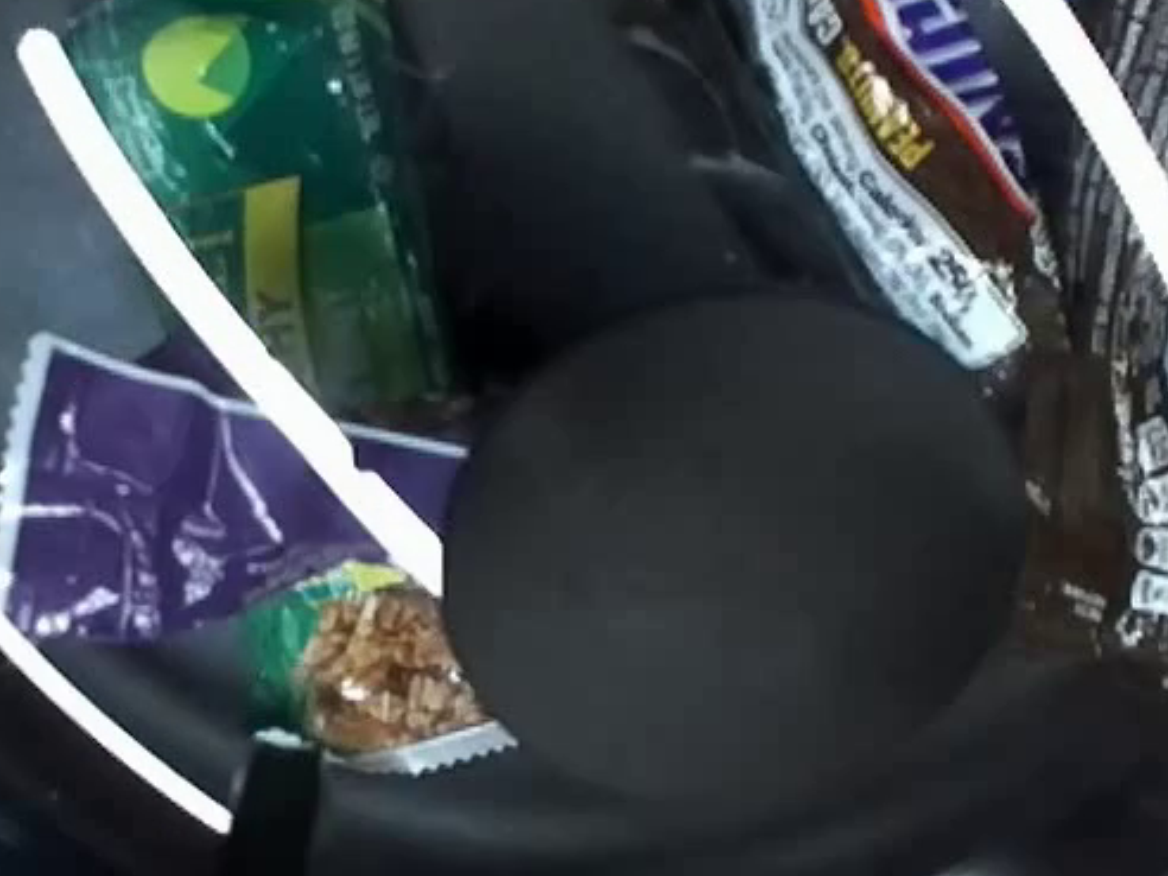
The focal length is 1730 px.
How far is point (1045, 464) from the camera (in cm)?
27.2
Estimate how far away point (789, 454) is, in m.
0.163
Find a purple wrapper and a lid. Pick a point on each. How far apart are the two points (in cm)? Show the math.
Purple wrapper: pixel (164, 513), depth ≈ 22.8 cm
Lid: pixel (143, 245), depth ≈ 25.5 cm
Gap across the image ≈ 4.2 cm
Depth gap = 25.5 - 22.8 = 2.7 cm
Straight-line distance = √(gap across the image² + depth gap²) = √(4.2² + 2.7²) = 5.0 cm
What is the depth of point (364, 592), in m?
0.280
